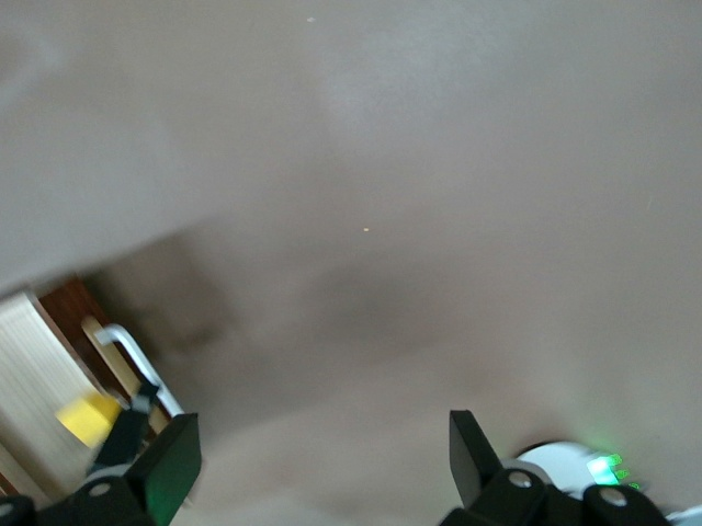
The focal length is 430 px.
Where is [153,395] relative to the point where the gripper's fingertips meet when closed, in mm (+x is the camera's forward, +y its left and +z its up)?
(358, 238, -102)

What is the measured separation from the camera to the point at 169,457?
0.409ft

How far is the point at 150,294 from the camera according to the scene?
655 millimetres

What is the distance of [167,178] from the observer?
594mm

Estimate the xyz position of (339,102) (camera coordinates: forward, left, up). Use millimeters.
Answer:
(553, 18, 212)

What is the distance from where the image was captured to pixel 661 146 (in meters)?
0.554

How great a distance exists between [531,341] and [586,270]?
0.134 meters

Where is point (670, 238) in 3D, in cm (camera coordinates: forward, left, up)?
(59.4, -44.8, 3.7)

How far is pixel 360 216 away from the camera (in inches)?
23.70

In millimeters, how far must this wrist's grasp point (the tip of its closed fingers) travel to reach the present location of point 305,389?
562

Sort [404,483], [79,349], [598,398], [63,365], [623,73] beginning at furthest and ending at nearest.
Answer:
1. [404,483]
2. [598,398]
3. [63,365]
4. [623,73]
5. [79,349]

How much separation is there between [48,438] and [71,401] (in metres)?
0.074

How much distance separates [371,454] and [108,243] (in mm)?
550

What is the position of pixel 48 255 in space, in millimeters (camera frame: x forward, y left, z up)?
(639, 463, 14)

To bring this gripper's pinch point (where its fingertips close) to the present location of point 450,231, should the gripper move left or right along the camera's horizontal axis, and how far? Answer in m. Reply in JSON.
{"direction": "right", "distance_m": 0.148}

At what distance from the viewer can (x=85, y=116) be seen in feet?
1.870

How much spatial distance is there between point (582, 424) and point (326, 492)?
1.525ft

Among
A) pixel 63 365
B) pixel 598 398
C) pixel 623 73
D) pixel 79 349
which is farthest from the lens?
pixel 598 398

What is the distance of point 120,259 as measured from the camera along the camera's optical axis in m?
0.637

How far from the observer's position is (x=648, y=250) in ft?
1.971

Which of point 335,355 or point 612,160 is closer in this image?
point 612,160

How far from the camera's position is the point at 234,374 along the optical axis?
698mm

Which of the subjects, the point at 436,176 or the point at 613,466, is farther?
the point at 613,466

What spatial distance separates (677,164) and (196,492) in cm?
94.4

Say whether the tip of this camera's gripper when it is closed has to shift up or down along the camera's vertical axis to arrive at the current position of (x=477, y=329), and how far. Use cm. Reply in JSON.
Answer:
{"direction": "down", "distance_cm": 4.0}

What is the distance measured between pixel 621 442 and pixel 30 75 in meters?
1.049
